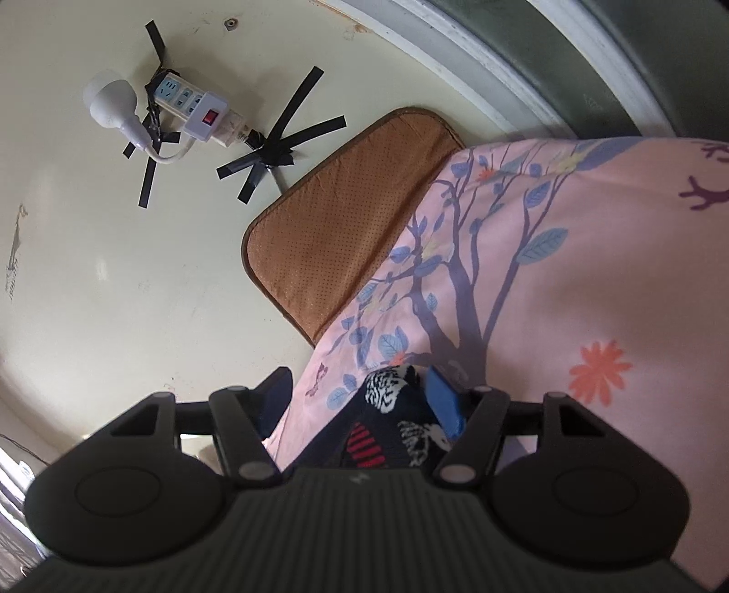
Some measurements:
### Where along the depth axis is the power strip at [192, 103], counting from the camera? Tell me briefly.
Roughly 13.5 inches.

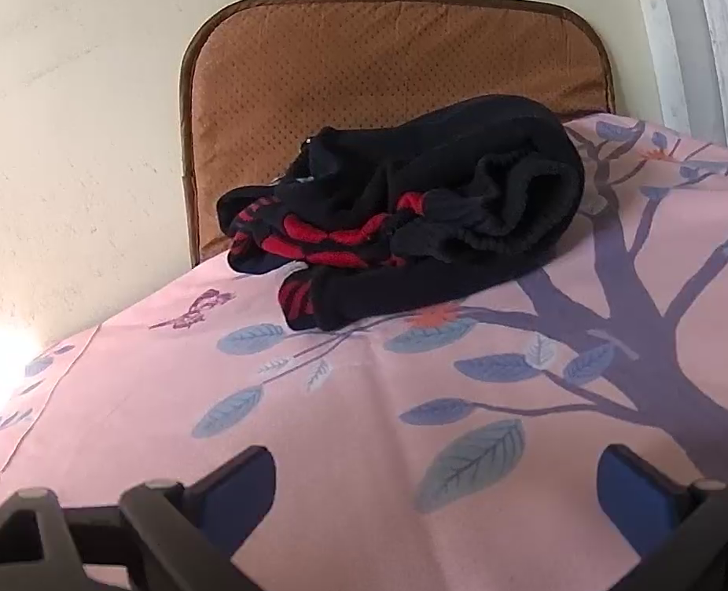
### Where along the depth axis is the spot at pixel [56, 6], counting from the camera? Tell me briefly.
Roughly 15.4 inches.

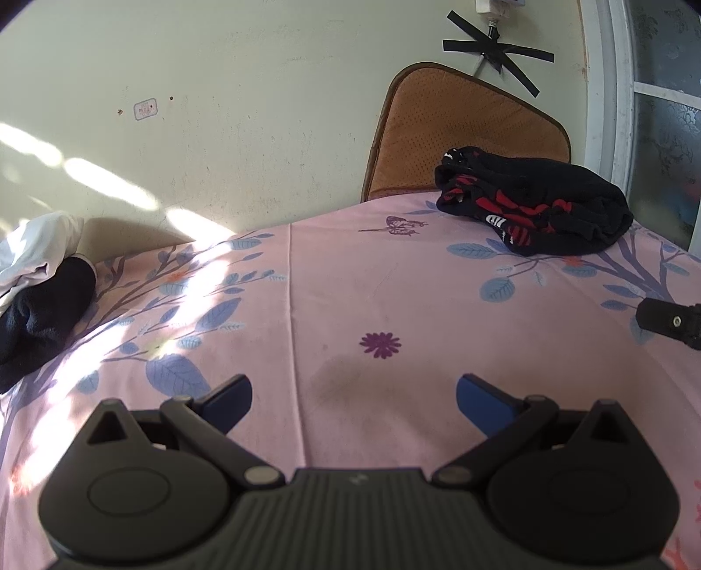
### Where along the depth axis is the pink floral sheet at [350, 285], counting from the camera? Tell me briefly.
Roughly 10.6 inches.

